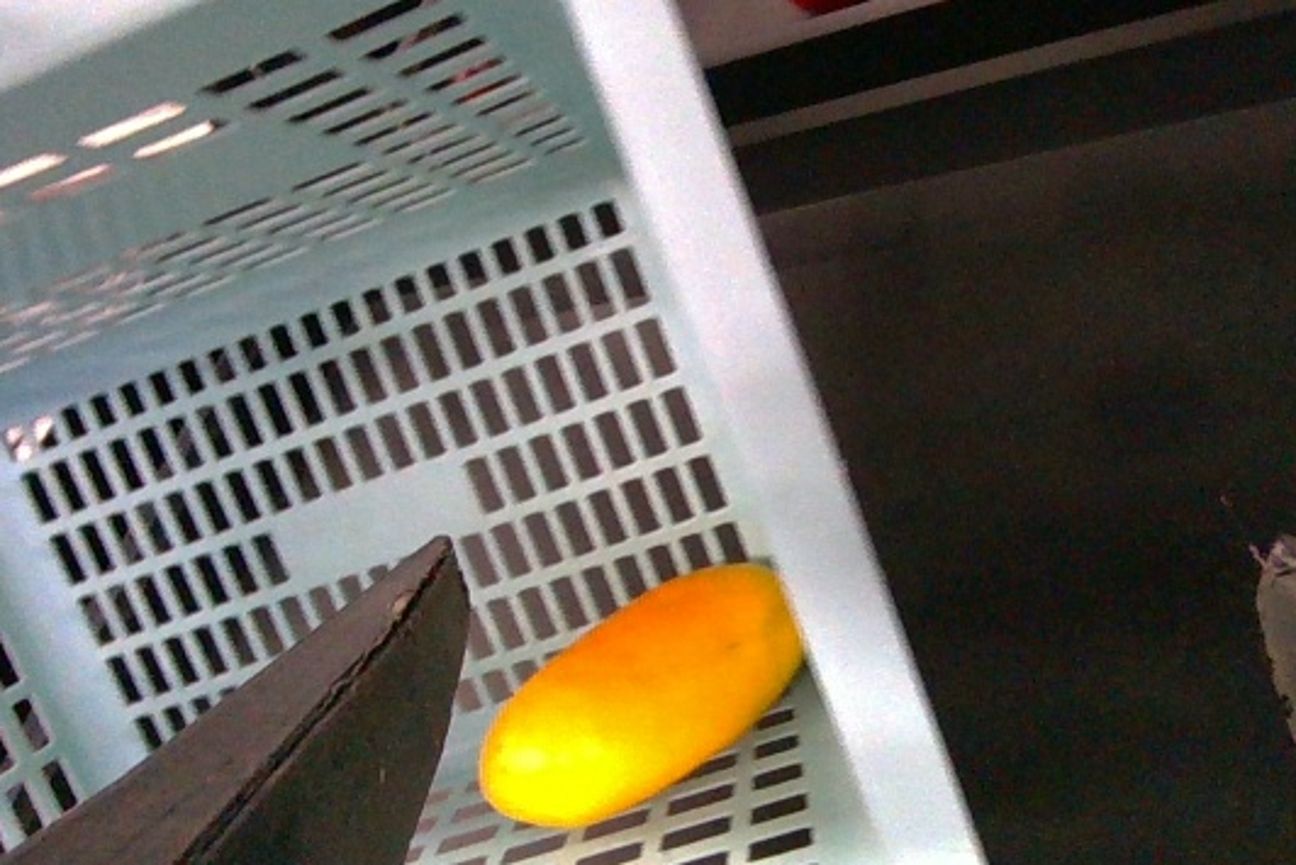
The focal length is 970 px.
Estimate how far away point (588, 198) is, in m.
0.365
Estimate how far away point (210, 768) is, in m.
0.066
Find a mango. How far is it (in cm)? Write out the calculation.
Position in the image: (688, 666)
Edges: (590, 629), (689, 771)
Size in the image = sqrt((689 - 590)^2 + (771 - 629)^2) = 173 px
Real size ≈ 5.9 cm
Depth = focal length * real size / size in the image = 970 * 5.9 / 173 = 33.1 cm
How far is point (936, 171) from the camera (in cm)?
66.1
